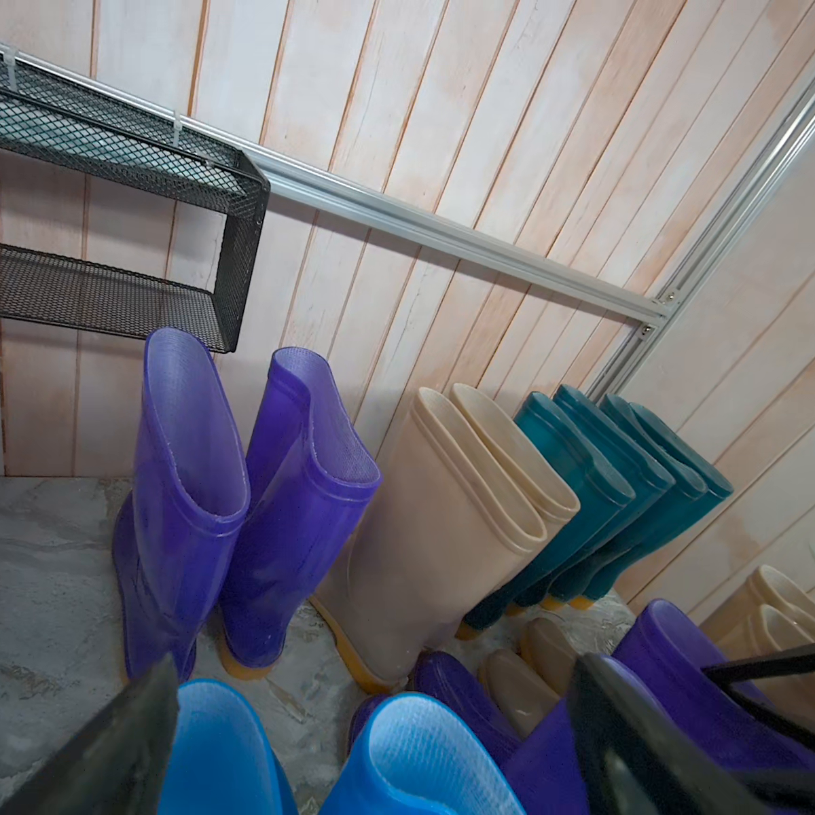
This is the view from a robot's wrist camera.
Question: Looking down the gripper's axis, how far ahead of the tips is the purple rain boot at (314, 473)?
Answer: 18.0 cm

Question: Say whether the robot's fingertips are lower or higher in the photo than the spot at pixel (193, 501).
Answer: lower

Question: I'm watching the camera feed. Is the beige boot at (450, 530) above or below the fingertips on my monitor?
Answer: above

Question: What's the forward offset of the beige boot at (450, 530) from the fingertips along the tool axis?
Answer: 22.1 cm

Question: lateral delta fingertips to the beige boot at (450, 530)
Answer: right 6.1 cm

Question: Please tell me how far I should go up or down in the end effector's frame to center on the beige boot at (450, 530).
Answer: down 15.0 cm

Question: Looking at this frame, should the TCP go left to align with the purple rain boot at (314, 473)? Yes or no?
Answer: yes

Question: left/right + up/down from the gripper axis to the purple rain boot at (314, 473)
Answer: left 3.7 cm and down 7.2 cm

